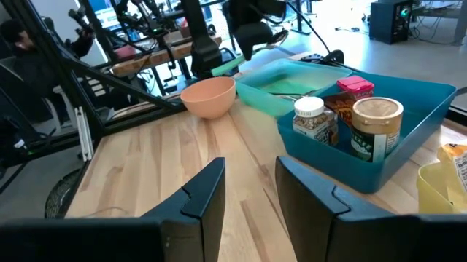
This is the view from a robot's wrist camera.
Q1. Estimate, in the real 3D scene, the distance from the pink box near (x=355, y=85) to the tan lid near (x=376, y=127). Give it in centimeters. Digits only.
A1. 16.4

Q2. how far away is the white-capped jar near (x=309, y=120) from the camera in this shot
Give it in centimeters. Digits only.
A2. 36.3

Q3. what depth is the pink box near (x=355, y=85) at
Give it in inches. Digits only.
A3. 17.2

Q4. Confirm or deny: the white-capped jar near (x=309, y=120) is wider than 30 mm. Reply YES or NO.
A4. YES.

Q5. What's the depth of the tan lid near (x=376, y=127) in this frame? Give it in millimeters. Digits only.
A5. 299

